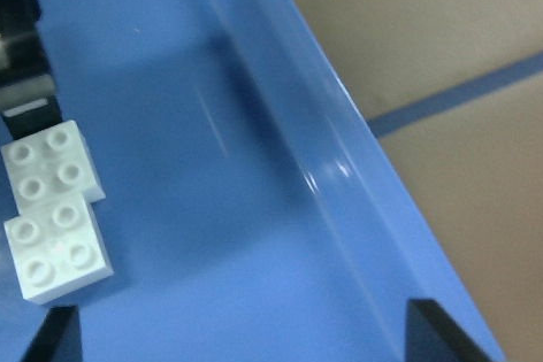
Input: Relative to where the hand is now, is the block located at <55, 243> left or right?
Output: left
Input: Forward gap along the approach axis between gripper tips and the block located at <55, 243>, in centimeters? No need to be exact.
Output: 5 centimetres
